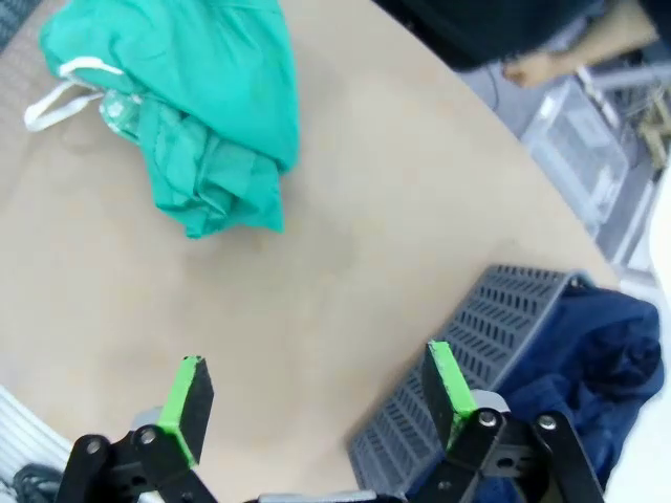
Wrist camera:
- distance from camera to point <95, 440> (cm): 7.8
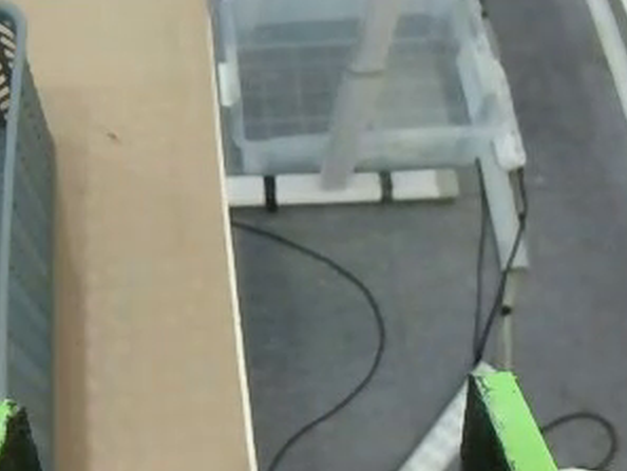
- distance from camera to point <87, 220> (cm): 48.3
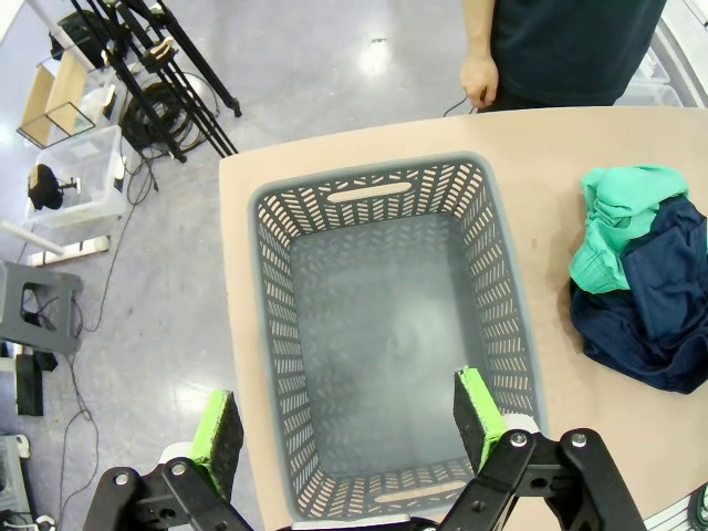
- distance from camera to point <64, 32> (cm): 125.5
